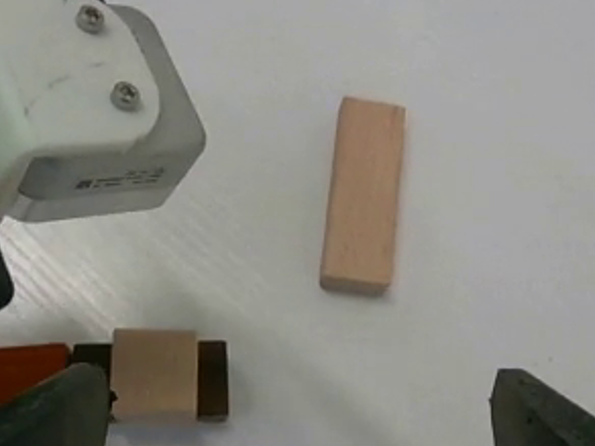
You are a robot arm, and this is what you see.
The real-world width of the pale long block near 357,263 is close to 1.2 inches.
